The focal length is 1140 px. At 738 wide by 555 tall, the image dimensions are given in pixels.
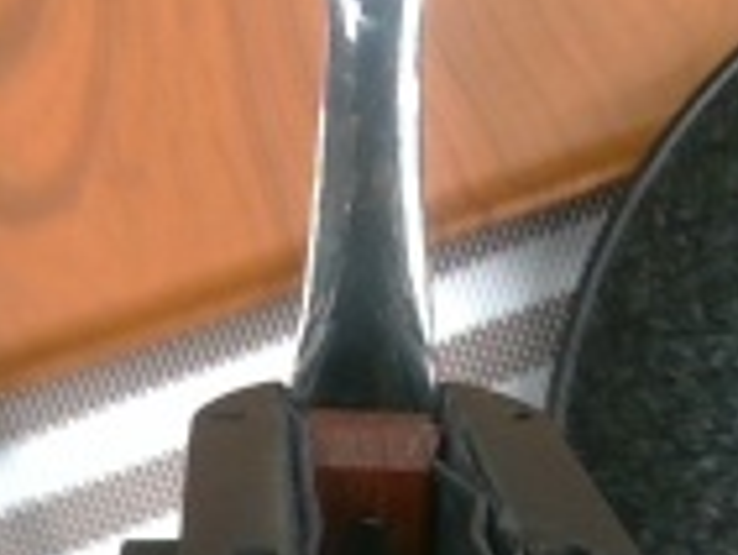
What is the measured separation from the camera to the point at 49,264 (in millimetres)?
201

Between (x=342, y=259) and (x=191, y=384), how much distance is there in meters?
0.111

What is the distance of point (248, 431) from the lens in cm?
9.5

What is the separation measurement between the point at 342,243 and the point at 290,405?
0.63 inches

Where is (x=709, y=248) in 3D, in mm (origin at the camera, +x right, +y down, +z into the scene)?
(58, -4, 204)

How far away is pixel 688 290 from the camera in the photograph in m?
0.203

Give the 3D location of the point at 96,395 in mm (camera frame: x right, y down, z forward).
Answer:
(-49, 21, 201)

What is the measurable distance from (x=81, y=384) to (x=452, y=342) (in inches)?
2.72

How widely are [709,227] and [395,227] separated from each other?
0.386 ft

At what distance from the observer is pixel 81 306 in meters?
0.201

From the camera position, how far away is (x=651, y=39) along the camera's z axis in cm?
22.2

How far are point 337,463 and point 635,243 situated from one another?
11.5 centimetres

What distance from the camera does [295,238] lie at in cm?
20.9

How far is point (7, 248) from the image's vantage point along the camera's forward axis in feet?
0.657

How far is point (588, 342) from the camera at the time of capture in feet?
0.638

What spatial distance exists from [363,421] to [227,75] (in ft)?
0.404

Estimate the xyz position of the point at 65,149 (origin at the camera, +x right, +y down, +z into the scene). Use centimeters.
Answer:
(-5.5, -2.3, 20.3)

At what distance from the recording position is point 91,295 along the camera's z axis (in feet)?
0.663
